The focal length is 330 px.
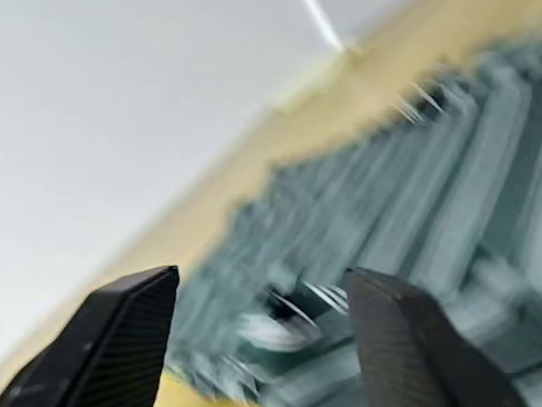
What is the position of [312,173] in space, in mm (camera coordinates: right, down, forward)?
(41, -29, 340)

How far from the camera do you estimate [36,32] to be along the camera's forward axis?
1.920 ft

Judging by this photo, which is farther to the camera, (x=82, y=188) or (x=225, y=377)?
(x=82, y=188)

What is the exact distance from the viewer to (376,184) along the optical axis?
0.253 metres

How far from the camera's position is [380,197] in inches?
9.25

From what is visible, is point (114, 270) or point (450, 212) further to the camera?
point (114, 270)

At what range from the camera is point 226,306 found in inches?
9.76

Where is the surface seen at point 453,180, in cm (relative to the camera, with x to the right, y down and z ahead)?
(10.8, -1.3, 20.6)

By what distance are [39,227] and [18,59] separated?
0.940 ft

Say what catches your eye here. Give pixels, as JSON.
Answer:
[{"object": "shirt", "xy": [470, 235]}]

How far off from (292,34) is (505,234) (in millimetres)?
814

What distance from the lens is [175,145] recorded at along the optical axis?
2.374 feet

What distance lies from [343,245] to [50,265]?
59.0 centimetres

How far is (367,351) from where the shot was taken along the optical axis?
0.280 feet

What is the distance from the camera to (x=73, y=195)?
2.008 ft

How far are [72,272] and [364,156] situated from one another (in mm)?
576

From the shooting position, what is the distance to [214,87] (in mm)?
765

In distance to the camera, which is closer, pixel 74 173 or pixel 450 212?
pixel 450 212
